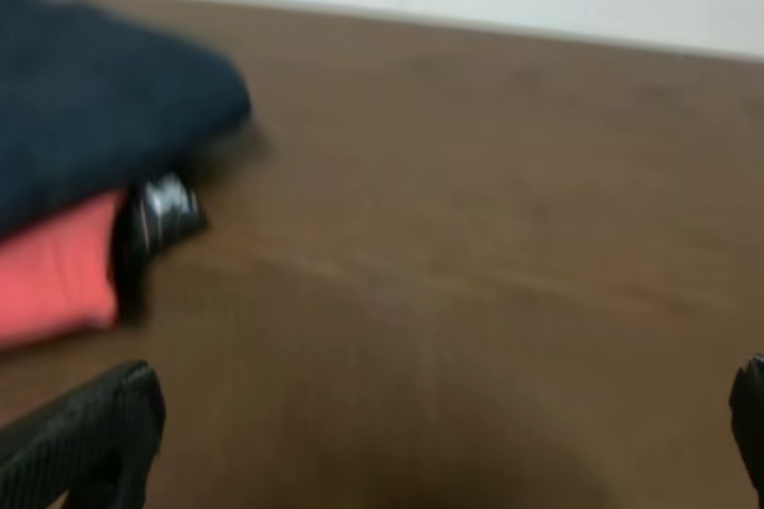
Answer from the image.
Which way is the navy cloth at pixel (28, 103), left or right of the gripper jaws?

The navy cloth? left.

What's the approach distance from the fingertips to the navy cloth?

Approximately 7.4 inches.

